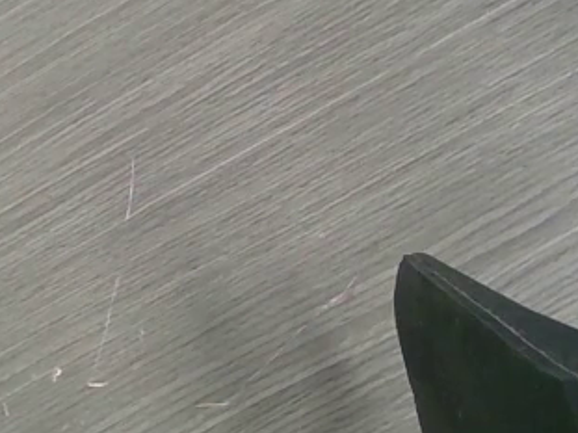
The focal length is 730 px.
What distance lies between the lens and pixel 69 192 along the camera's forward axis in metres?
0.308

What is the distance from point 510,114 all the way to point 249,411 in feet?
0.490

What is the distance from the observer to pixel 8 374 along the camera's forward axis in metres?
0.289

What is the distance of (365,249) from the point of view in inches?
11.16

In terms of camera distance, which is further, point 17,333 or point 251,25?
point 251,25

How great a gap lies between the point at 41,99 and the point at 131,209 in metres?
0.072

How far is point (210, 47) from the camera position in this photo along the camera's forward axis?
1.041 ft

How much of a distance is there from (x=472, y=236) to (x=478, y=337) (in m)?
0.173

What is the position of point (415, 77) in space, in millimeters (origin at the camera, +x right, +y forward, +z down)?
(50, 300, -56)

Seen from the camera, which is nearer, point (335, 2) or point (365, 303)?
point (365, 303)

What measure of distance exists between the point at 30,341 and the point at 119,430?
0.053 metres

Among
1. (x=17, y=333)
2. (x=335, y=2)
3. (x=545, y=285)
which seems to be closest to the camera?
(x=545, y=285)

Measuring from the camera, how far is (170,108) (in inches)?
12.28

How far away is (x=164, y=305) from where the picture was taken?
0.289 meters

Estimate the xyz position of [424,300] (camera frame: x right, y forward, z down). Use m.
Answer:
(0.024, 0.136, 0.015)

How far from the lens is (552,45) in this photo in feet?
0.968

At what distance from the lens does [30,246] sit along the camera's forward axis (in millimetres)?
304

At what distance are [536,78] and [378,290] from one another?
10.2cm

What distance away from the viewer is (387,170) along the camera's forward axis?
291 mm

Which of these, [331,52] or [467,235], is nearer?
[467,235]

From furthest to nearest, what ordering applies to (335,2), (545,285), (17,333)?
(335,2) > (17,333) > (545,285)

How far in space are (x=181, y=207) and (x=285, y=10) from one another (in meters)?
0.098

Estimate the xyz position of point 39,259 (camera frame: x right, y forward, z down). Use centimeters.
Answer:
(-10.6, 30.2, 1.8)
